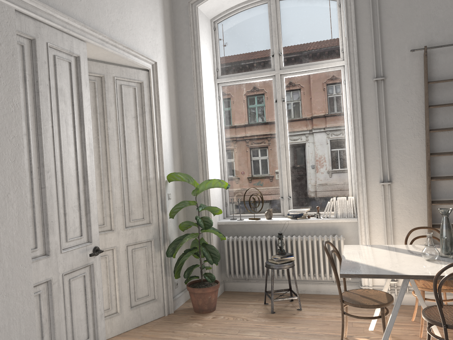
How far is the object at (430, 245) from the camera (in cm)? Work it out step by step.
Edge pixels: (432, 232), (425, 259)
Real size ≈ 22.3 cm
Apparent size = √((432 - 425)² + (259 - 232)²) = 28 px
Focal length ≈ 390 px
Distance from the camera = focal length · real size / apparent size = 390 · 22.3 / 28 = 310.6 cm
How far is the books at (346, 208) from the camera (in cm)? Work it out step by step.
Edge pixels: (346, 197), (346, 217)
Real size ≈ 25.0 cm
Apparent size = 217 - 197 = 20 px
Distance from the camera = focal length · real size / apparent size = 390 · 25.0 / 20 = 487.5 cm
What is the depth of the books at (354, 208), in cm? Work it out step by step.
Edge pixels: (353, 196), (356, 217)
Real size ≈ 25.4 cm
Apparent size = √((356 - 353)² + (217 - 196)²) = 21 px
Distance from the camera = focal length · real size / apparent size = 390 · 25.4 / 21 = 471.7 cm
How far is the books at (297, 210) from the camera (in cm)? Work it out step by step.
Edge pixels: (287, 211), (309, 210)
Real size ≈ 28.3 cm
Apparent size = √((309 - 287)² + (211 - 210)²) = 22 px
Distance from the camera = focal length · real size / apparent size = 390 · 28.3 / 22 = 501.7 cm
